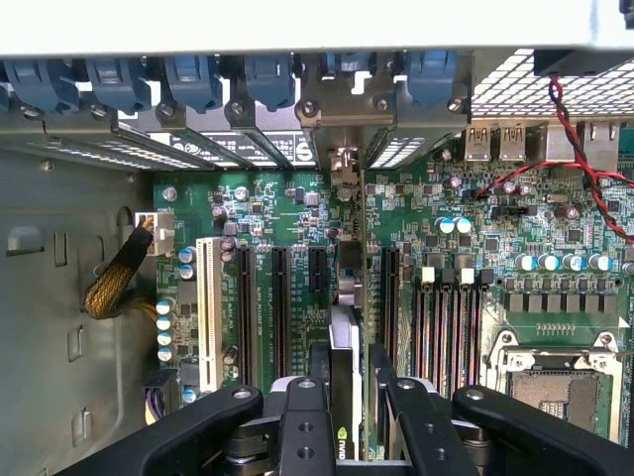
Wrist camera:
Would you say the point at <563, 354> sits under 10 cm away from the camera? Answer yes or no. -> no
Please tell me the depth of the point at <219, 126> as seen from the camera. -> 11.7 cm
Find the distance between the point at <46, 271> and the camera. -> 15.3 cm
